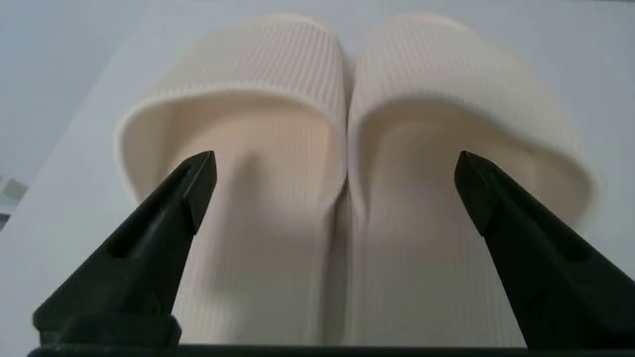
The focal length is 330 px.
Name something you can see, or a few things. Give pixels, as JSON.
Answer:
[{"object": "cream slippers", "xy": [412, 213]}]

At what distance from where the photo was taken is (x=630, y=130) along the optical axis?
0.604 feet

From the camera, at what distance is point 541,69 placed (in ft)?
0.616
